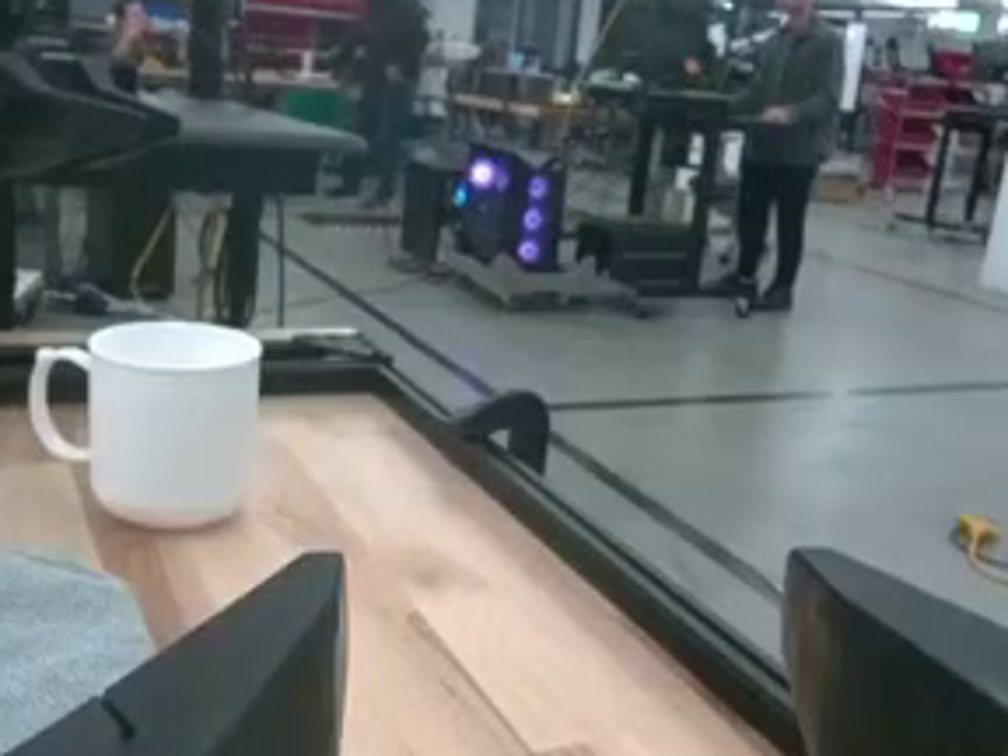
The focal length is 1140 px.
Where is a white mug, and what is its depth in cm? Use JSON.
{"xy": [169, 372], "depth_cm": 53.8}
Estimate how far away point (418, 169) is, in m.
5.507
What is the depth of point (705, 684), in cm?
48.6
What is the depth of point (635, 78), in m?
5.138
